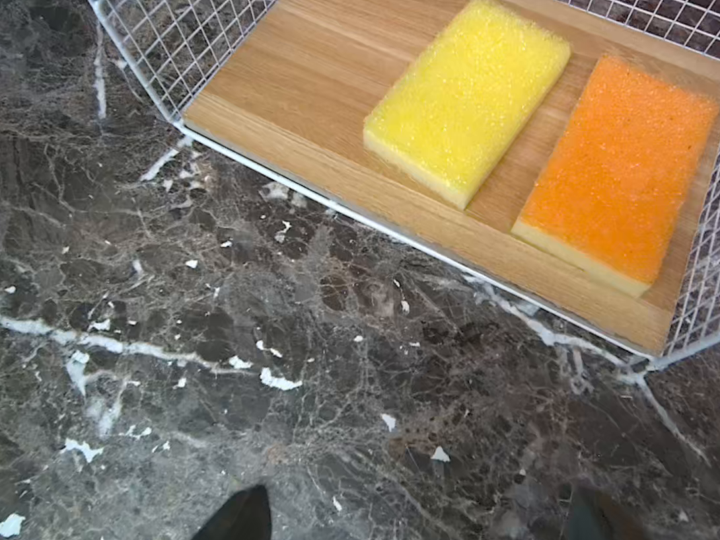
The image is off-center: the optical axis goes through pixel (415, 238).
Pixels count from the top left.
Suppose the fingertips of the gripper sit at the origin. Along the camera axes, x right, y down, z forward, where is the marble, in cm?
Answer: [-19.9, -3.7, 14.4]
